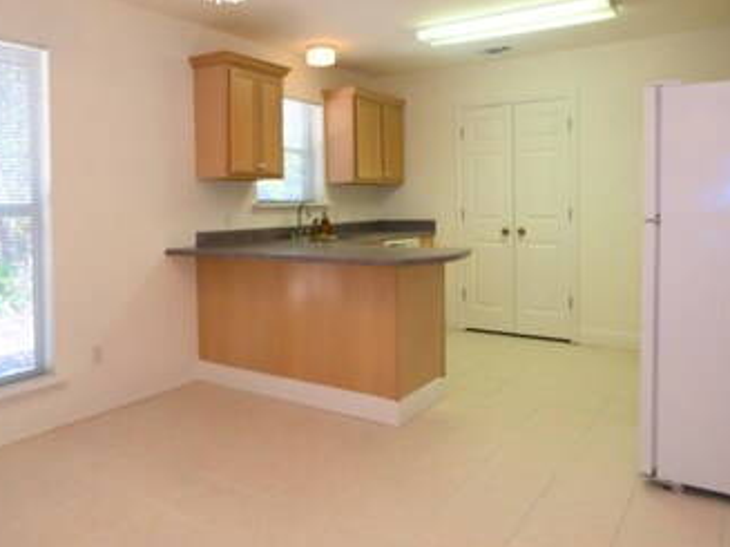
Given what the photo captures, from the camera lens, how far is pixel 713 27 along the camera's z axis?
467 centimetres

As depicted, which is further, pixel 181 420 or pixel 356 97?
pixel 356 97

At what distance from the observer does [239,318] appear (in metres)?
4.07

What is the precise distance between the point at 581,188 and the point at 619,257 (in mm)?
658

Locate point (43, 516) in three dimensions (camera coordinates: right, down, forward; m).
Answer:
(-1.36, 1.00, 2.39)

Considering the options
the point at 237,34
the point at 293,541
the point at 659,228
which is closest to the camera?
the point at 293,541

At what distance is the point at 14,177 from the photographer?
298cm

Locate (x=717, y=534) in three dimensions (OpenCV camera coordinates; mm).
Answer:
(1295, 961, 2541)

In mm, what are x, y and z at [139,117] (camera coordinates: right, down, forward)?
(-1523, -1050, 3632)

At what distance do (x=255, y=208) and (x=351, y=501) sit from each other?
107 inches

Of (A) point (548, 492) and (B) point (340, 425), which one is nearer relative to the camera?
(A) point (548, 492)

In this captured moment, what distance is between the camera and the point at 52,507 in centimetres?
246

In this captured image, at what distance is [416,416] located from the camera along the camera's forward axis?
3649mm

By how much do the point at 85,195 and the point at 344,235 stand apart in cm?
282

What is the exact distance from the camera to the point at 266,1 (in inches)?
142

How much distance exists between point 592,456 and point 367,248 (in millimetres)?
1654

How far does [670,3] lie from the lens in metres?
4.03

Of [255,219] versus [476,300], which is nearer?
[255,219]

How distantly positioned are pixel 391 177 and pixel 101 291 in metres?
3.29

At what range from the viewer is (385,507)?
102 inches

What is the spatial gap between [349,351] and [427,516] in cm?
127

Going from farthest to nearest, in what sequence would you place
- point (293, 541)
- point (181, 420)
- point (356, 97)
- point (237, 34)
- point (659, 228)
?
point (356, 97), point (237, 34), point (181, 420), point (659, 228), point (293, 541)

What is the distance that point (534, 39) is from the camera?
4769 millimetres
